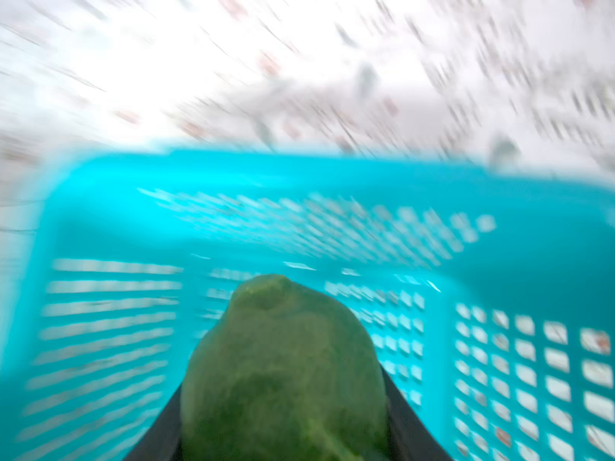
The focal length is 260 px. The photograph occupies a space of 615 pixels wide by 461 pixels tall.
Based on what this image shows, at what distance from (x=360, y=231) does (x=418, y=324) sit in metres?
0.089

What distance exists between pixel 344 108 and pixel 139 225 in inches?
7.16

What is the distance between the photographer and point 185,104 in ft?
0.784

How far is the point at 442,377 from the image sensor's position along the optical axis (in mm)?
181

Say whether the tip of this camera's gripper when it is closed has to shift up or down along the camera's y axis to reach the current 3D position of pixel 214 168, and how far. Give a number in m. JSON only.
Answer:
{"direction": "up", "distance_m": 0.075}

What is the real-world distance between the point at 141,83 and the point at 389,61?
24.1 cm

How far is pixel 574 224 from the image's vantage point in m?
0.102

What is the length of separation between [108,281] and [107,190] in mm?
53

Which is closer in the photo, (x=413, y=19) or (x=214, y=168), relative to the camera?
(x=214, y=168)

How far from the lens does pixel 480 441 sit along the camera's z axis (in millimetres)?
156

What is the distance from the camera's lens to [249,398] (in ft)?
0.175

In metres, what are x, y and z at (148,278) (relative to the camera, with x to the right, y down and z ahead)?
(-0.109, 0.031, 0.170)

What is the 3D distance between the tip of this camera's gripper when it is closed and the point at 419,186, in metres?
0.084

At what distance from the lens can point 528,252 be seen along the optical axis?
12.2 cm

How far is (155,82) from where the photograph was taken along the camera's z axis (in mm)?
246

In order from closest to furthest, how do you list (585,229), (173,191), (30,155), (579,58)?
(585,229) → (173,191) → (579,58) → (30,155)

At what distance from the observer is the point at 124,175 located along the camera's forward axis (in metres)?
0.119

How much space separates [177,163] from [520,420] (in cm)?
20.3

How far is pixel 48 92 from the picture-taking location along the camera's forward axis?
10.06 inches

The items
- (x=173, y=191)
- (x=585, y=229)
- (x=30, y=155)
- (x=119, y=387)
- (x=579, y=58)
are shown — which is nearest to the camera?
(x=585, y=229)

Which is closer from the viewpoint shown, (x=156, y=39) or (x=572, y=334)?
(x=572, y=334)

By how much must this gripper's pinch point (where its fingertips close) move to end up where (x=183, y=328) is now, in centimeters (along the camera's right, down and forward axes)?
(-9.1, 2.4, 10.5)

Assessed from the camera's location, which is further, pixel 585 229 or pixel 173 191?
pixel 173 191

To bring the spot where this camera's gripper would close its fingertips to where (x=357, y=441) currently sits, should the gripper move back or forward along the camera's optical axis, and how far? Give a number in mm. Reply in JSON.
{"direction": "back", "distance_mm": 36}

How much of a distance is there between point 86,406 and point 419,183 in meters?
0.205

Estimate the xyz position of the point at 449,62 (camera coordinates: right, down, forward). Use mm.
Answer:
(118, -133, 224)

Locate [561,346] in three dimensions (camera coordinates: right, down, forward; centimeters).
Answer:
(10.9, 4.7, 12.1)
